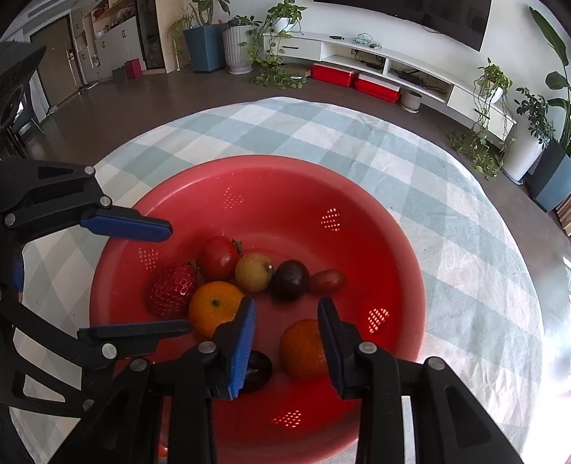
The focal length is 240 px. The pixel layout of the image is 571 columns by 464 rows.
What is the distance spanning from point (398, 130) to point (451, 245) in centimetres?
21.8

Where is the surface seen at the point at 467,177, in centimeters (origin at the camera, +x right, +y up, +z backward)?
(28.1, 8.8, -27.5)

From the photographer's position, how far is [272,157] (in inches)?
6.76

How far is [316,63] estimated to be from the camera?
1.573 meters

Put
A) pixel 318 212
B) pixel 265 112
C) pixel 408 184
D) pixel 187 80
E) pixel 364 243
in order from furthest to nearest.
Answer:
1. pixel 187 80
2. pixel 265 112
3. pixel 408 184
4. pixel 318 212
5. pixel 364 243

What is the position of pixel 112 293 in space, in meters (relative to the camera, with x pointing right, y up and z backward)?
(-0.101, -0.034, -0.106)

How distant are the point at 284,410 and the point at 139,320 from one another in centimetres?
10.2

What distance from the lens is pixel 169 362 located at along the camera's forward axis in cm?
6.9

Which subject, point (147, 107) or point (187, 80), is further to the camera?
point (187, 80)

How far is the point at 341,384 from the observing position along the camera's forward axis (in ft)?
0.210

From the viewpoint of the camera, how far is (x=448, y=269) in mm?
181

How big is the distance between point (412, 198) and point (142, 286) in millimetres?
269

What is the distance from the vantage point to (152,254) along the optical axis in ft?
0.477

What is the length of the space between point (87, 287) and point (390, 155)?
1.239 feet

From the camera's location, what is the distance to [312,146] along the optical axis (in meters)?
0.276

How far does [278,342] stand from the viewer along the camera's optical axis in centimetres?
14.4

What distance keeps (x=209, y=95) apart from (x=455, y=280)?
1.905m

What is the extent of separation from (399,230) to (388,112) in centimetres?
166.3

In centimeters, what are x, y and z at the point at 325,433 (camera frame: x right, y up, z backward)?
(1.7, -8.7, -7.2)

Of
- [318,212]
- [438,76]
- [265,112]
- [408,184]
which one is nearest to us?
[318,212]

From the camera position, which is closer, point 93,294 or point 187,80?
point 93,294

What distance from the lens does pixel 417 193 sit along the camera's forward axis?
0.782 feet

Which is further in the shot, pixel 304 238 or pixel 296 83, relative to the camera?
pixel 296 83
